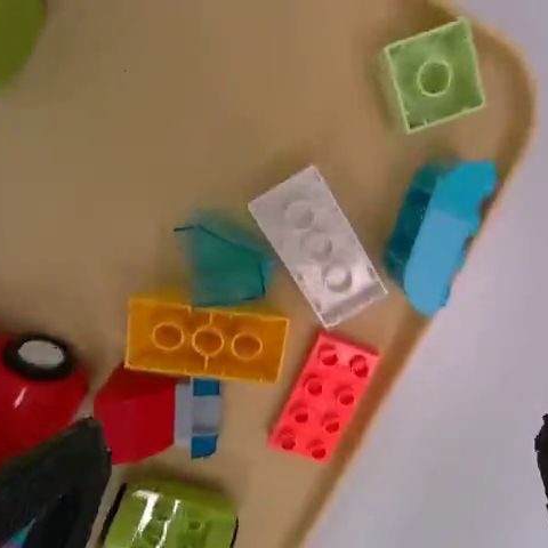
Is the separation between the white brick @ column 317, row 246 and the tool tip below 5 cm?
Answer: Nope
Is 18 cm more than the distance from the fingertips to the yellow-orange brick @ column 207, row 339?
Answer: Yep
How far must you still advance to be level with the red brick @ column 322, row 396, in centimetres? Round it.
Answer: Approx. 9 cm
